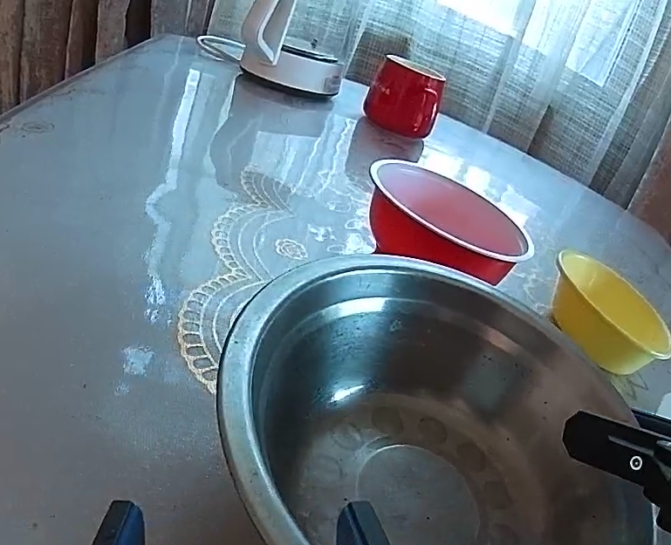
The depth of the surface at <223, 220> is 33.0cm.
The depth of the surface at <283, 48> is 62.5cm.
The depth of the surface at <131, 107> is 45.3cm.
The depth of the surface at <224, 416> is 13.7cm.
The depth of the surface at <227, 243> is 30.8cm.
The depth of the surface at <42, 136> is 35.9cm.
